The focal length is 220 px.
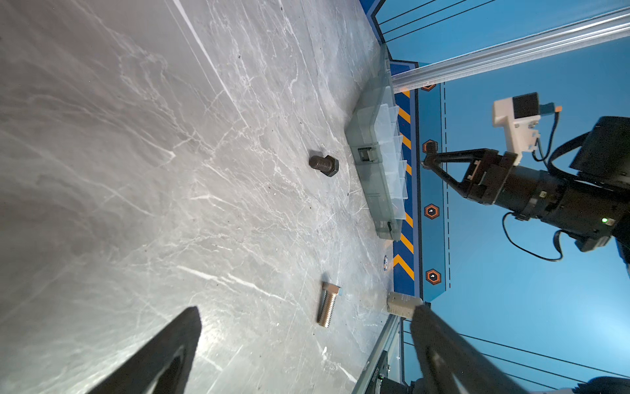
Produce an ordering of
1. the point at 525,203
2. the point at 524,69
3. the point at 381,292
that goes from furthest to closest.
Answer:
the point at 524,69 → the point at 381,292 → the point at 525,203

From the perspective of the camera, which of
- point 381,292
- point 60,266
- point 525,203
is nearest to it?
point 60,266

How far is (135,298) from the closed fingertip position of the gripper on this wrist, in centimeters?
9.7

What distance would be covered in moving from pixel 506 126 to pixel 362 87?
0.834 ft

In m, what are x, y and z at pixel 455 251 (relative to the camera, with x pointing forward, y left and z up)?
(0.688, -0.465, -0.169)

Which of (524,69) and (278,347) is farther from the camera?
(524,69)

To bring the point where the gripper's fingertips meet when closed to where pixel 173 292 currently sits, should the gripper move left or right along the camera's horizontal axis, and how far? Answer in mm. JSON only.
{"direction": "left", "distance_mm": 82}

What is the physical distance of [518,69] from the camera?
0.62 metres

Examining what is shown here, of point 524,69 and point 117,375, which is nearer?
point 117,375

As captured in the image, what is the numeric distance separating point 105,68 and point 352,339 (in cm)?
45.4

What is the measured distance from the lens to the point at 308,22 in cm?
28.0

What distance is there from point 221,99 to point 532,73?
2.790 feet

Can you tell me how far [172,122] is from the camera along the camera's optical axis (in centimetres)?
13.9

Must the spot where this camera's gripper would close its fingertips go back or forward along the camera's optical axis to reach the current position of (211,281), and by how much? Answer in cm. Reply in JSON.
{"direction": "forward", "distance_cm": 6.7}

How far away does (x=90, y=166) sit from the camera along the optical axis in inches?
4.20

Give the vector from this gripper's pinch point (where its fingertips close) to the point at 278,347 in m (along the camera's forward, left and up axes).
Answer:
(0.129, 0.028, -0.095)

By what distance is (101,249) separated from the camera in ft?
0.36

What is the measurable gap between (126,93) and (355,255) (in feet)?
1.24

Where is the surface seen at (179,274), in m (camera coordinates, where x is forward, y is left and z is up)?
(0.141, 0.081, -0.049)

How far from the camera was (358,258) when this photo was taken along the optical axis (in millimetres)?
425

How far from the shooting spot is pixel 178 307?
0.14m

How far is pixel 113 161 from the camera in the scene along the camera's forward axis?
4.50 inches

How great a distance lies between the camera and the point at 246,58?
191 mm

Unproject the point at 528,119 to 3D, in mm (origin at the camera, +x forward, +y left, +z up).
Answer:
(288, -291, 90)

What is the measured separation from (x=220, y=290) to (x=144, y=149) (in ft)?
0.34

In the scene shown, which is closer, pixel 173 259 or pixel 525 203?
pixel 173 259

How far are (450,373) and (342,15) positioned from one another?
1.494ft
